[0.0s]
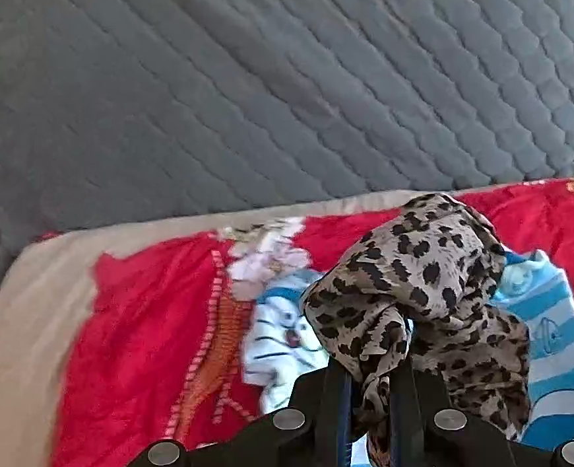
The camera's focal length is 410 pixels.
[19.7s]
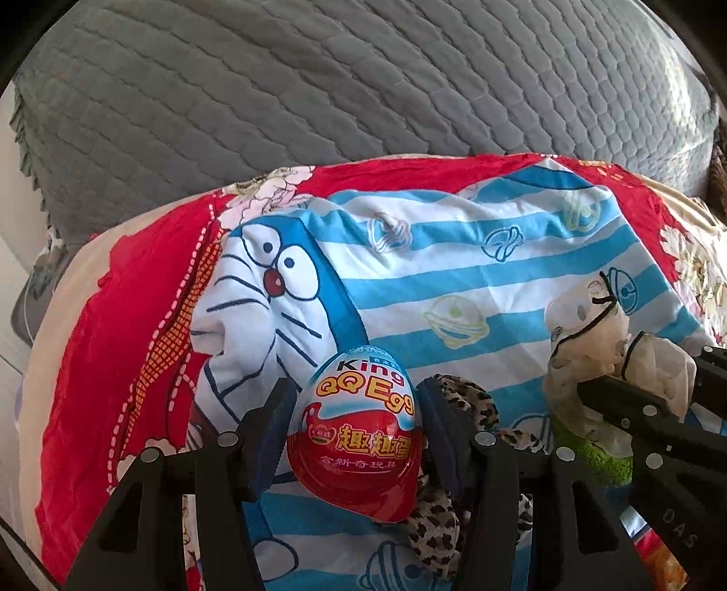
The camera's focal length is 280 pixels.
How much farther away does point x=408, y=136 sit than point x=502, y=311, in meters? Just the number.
0.166

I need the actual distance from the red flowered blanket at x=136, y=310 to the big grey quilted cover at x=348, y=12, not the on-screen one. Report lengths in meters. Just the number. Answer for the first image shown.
0.430

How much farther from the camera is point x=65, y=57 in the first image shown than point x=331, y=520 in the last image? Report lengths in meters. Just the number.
0.351

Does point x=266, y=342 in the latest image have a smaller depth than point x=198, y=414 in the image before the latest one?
yes

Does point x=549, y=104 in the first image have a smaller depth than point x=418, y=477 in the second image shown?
no

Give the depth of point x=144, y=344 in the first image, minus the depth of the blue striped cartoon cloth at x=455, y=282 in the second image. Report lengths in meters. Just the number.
0.230

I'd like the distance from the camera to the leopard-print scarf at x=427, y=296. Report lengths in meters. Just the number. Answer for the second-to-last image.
0.092

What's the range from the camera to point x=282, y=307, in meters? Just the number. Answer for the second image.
0.158

